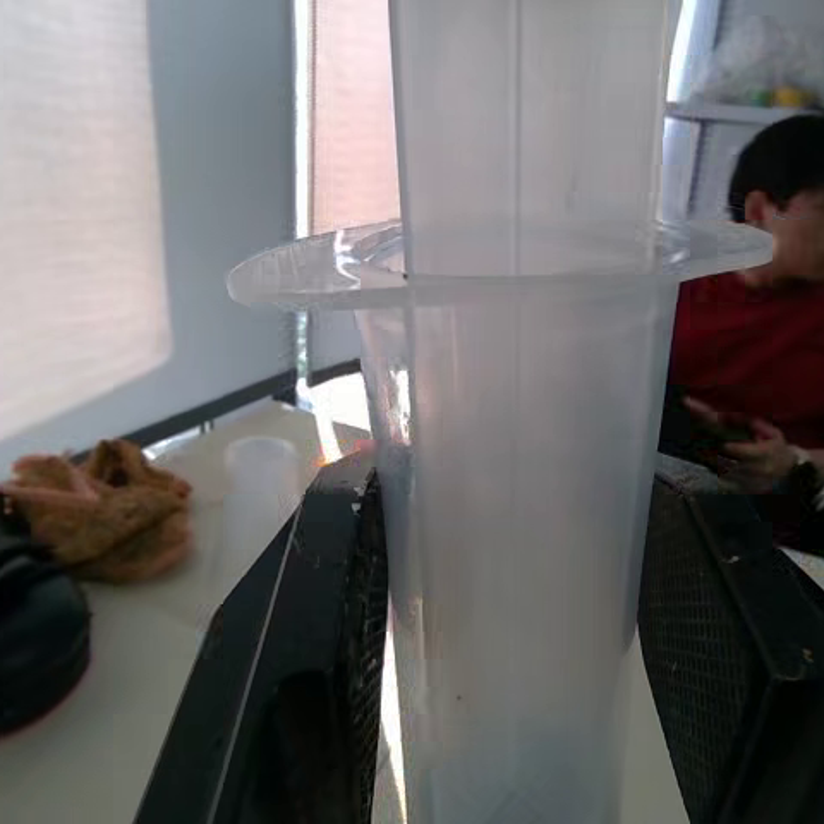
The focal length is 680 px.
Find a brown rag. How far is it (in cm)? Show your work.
Location: (109, 514)
Edges: (35, 455), (176, 564)
Apparent size = √((176 - 35)² + (564 - 455)²) = 178 px
Physical size ≈ 13.3 cm
Depth = focal length × physical size / apparent size = 680 × 13.3 / 178 = 50.8 cm
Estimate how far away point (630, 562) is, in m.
0.086
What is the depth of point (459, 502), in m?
0.081
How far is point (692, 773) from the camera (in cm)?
7.2
